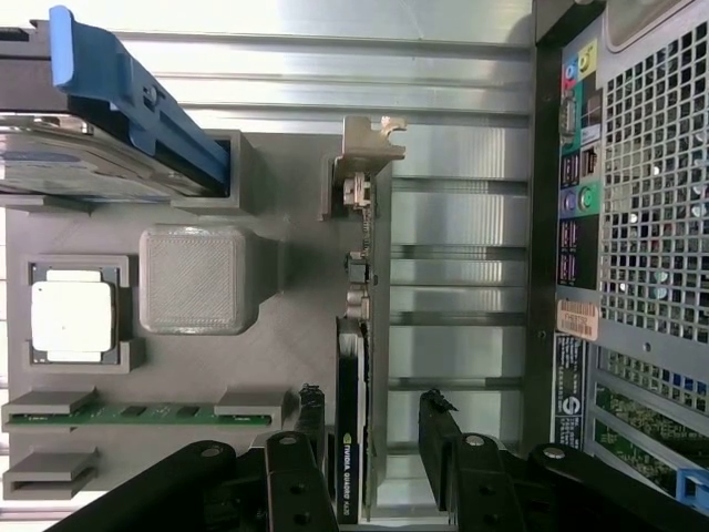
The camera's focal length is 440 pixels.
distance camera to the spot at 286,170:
25 cm
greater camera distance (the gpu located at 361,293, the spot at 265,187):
the spot at 265,187
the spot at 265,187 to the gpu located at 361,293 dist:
10 cm
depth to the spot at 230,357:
25 cm
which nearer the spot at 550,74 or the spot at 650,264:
the spot at 650,264
